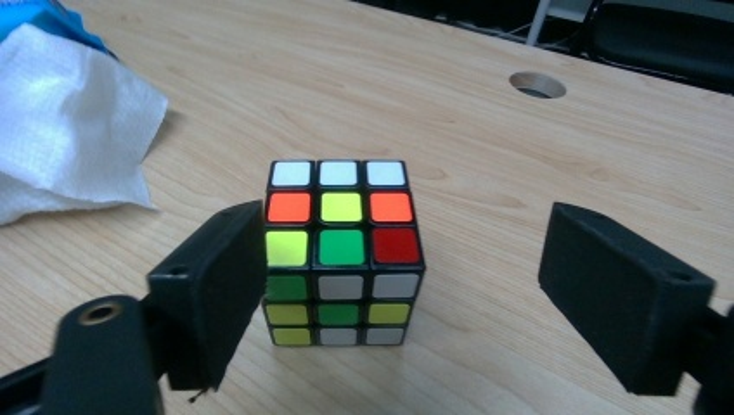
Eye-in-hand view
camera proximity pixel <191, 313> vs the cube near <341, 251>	pixel <191, 313>
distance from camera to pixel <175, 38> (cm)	37
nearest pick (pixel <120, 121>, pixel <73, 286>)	pixel <73, 286>
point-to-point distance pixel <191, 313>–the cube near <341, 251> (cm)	6
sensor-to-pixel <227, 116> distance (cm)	27
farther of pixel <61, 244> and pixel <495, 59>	pixel <495, 59>
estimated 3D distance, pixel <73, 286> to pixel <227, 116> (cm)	15
